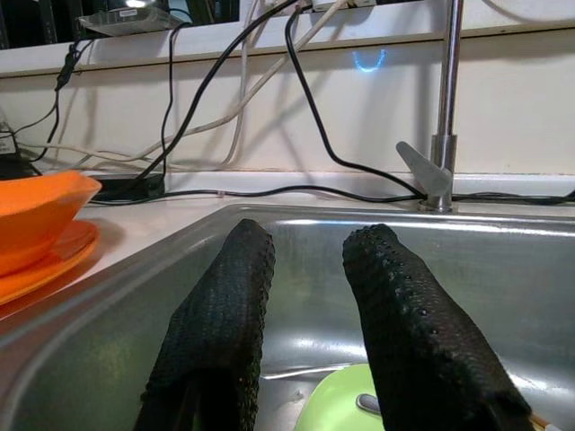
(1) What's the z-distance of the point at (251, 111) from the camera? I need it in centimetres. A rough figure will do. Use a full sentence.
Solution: From the lens, the point at (251, 111) is about 53cm away.
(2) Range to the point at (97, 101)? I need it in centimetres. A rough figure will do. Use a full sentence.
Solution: From the viewpoint of this photo, the point at (97, 101) is 61cm away.
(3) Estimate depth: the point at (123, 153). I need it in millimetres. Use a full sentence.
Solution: Measured from the camera, the point at (123, 153) is 607mm away.
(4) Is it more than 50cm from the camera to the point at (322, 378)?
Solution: no
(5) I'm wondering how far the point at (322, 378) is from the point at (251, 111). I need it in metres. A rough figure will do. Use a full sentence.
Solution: The estimated distance from the point at (322, 378) to the point at (251, 111) is 0.37m.
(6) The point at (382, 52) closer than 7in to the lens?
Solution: no
